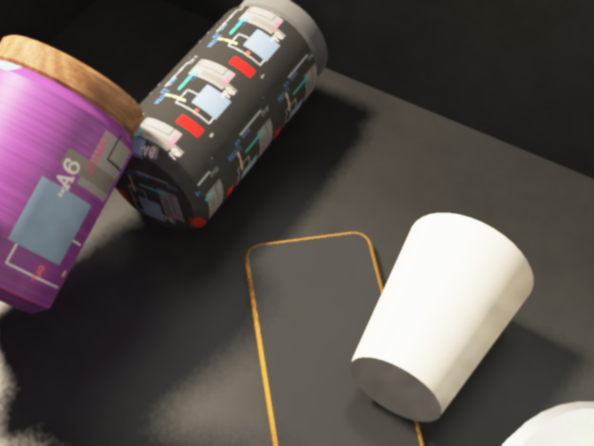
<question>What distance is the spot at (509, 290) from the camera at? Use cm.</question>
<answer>It's roughly 44.5 cm from the lens.</answer>
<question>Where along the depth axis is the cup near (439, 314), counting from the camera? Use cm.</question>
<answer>Estimated at 42.6 cm.</answer>
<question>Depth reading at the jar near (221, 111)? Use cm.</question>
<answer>It's about 49.6 cm away.</answer>
